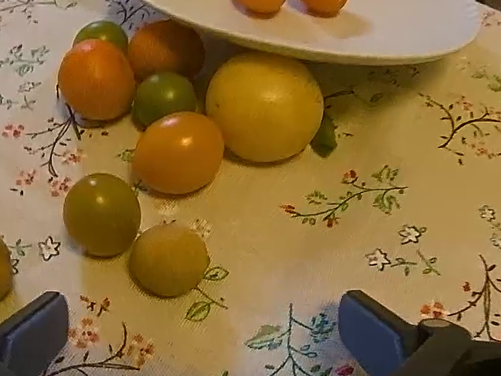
Does a rightward nudge carry the green fruit at x=101, y=214 away from the centre or toward the centre of the image?
Options: away from the centre | toward the centre
Answer: toward the centre
If someone who confuses left with right were asked to point at the object on the left here, which would they point at, the green fruit at x=101, y=214 or the big yellow fruit at x=263, y=106?
Options: the big yellow fruit | the green fruit
Answer: the big yellow fruit
